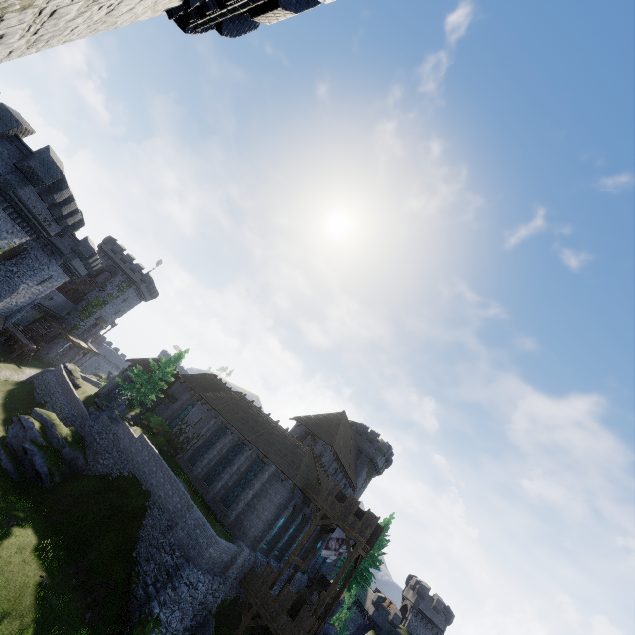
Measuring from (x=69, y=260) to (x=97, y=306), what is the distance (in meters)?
27.4

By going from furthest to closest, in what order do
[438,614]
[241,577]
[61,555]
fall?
[438,614] > [241,577] > [61,555]

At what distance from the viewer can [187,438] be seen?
33562mm

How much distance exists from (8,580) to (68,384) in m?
25.5

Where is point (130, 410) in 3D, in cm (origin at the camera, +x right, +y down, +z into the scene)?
(-2067, 1025, 3509)

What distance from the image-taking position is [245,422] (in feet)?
109

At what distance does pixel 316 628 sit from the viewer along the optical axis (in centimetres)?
2302

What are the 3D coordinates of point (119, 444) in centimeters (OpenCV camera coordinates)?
(-1839, 1185, 2950)

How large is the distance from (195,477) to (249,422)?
271 inches

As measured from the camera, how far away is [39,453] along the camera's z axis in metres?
26.0

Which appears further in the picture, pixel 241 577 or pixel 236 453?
pixel 236 453

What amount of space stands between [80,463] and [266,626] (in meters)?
20.6

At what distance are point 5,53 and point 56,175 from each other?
16607 mm

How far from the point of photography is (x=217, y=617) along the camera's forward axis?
2358 cm

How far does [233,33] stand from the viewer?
1117 cm

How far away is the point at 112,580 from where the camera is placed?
2009 cm

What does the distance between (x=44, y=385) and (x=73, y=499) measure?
65.5 ft

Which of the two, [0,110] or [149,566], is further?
[149,566]

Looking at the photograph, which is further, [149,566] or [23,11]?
[149,566]

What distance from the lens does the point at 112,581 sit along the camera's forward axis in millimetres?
20047

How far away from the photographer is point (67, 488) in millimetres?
25297

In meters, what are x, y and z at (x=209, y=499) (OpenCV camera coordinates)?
(-9.49, 16.06, 28.00)

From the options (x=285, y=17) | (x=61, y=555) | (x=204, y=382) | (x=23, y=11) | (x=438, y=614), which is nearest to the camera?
(x=23, y=11)
